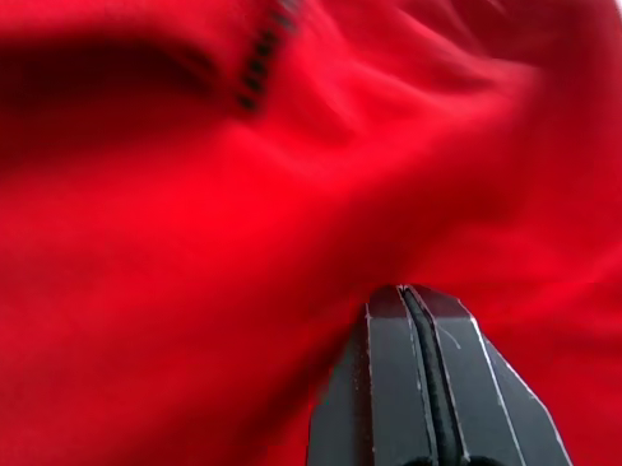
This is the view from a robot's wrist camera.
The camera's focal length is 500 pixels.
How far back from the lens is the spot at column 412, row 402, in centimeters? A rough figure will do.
roughly 6 centimeters
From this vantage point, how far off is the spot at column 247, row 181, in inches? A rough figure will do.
roughly 4 inches
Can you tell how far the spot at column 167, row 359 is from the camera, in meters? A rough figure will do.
roughly 0.08 meters
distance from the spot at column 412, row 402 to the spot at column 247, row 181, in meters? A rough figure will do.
roughly 0.05 meters
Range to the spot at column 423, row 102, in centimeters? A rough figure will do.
roughly 12 centimeters
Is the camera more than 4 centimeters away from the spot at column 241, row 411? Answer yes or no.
yes
